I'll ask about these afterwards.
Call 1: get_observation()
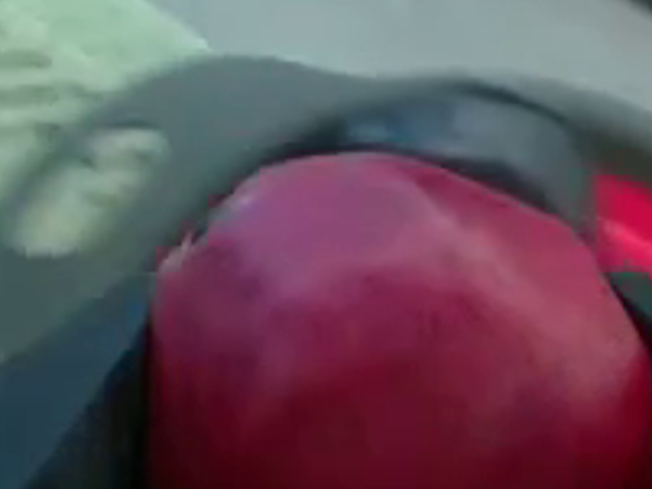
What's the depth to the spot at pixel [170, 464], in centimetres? 8.8
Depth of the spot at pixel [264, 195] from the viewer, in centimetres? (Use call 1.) 9.4
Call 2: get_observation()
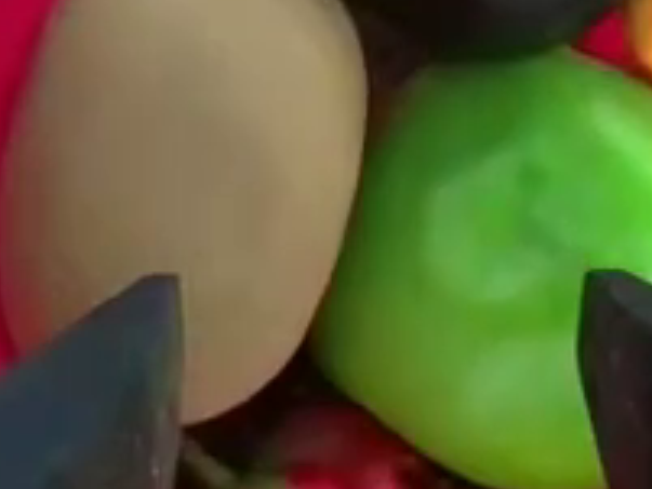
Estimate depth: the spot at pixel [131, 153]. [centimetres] 13.2
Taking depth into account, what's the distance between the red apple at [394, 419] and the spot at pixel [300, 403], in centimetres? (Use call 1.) 0.7
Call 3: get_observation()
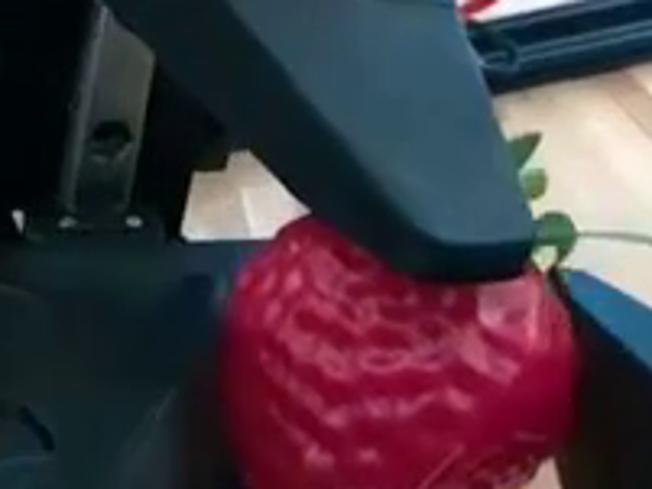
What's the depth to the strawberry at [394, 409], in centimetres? 8.4
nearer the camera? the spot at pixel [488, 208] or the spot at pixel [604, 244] spot at pixel [488, 208]
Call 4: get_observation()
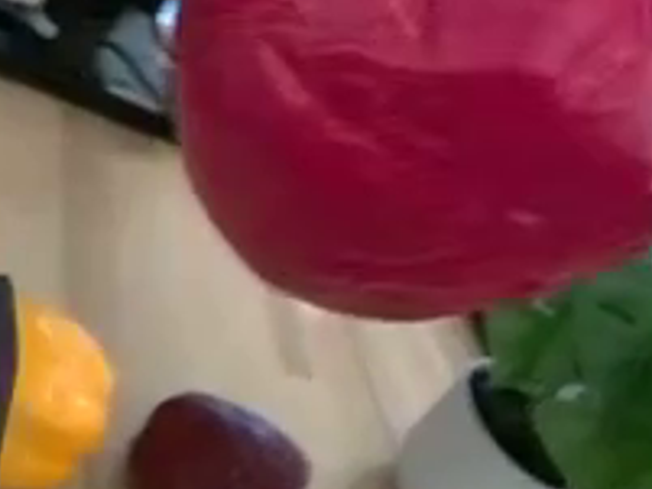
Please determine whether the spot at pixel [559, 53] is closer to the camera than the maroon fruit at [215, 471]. Yes.
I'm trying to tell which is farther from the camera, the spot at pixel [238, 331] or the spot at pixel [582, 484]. spot at pixel [238, 331]
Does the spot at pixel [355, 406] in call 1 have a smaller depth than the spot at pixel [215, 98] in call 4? Yes.
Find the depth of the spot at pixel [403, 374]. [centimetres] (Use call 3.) 8.4
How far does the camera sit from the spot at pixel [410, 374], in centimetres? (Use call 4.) 74.6
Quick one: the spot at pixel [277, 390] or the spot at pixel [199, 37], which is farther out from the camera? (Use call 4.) spot at pixel [277, 390]
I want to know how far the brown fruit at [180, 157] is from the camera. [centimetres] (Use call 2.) 13.3
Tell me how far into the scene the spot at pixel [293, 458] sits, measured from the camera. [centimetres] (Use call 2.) 16.9
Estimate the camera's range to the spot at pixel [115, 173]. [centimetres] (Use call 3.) 15.2
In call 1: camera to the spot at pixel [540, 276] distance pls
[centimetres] 8.7
